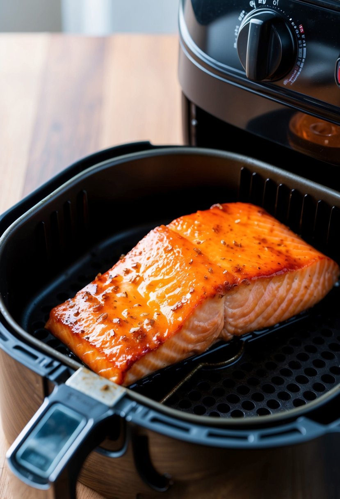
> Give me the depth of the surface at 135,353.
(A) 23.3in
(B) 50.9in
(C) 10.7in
(A) 23.3in
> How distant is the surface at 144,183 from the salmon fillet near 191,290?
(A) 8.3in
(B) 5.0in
(B) 5.0in
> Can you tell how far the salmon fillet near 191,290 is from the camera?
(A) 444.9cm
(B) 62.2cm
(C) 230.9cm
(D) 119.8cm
(B) 62.2cm
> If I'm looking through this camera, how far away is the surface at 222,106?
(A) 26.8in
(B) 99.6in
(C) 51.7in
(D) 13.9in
(A) 26.8in
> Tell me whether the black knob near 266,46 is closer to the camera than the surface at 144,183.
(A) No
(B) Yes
(B) Yes
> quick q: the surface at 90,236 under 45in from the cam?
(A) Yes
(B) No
(A) Yes
